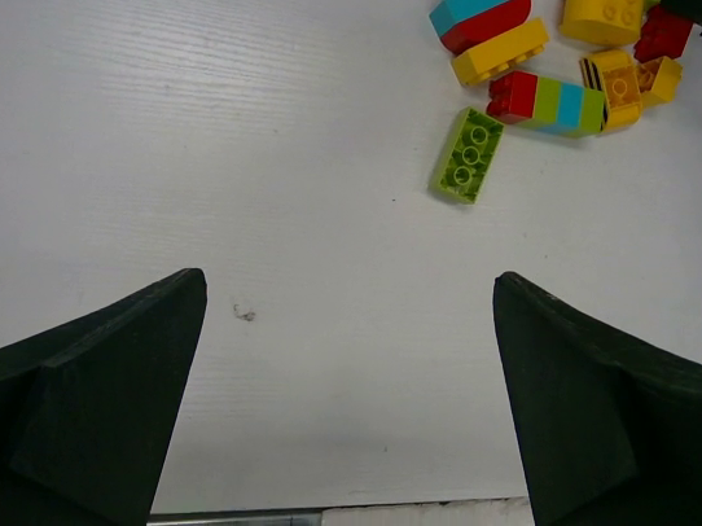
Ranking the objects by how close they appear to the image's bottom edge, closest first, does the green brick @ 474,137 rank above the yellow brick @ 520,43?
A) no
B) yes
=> B
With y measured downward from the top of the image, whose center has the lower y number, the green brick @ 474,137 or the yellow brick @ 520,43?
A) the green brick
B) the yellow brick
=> B
